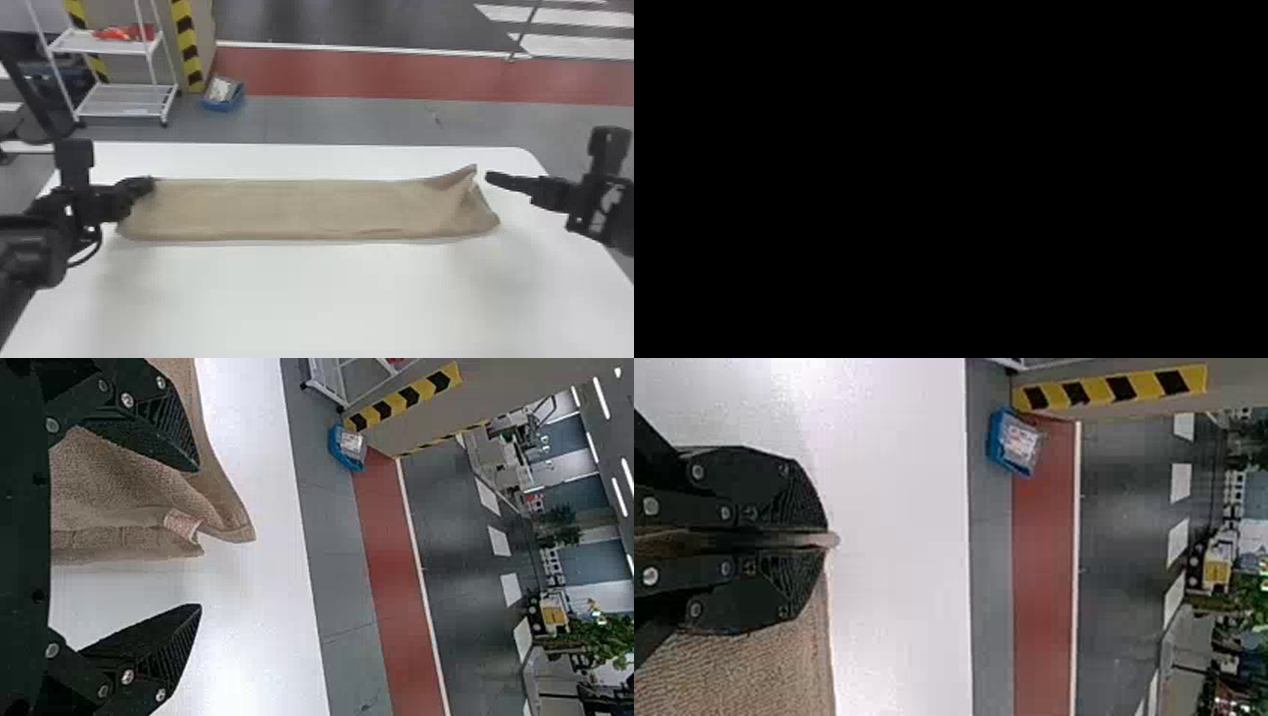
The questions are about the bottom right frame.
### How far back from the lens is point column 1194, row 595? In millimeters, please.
7570 mm

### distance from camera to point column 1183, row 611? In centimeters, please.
714.7 cm

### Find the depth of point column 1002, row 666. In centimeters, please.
209.0 cm

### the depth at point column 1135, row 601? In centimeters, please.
447.8 cm

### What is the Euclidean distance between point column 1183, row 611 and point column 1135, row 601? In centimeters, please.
340.2 cm

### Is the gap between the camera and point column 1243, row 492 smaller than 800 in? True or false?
true

